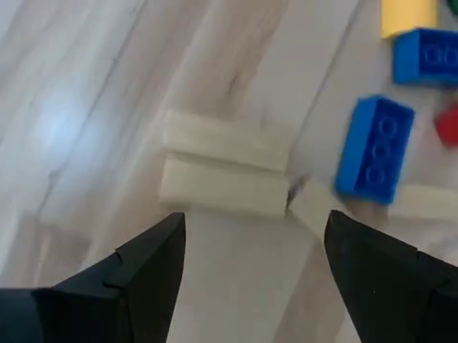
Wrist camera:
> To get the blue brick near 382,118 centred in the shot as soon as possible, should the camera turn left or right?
right
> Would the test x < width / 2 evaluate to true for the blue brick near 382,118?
no
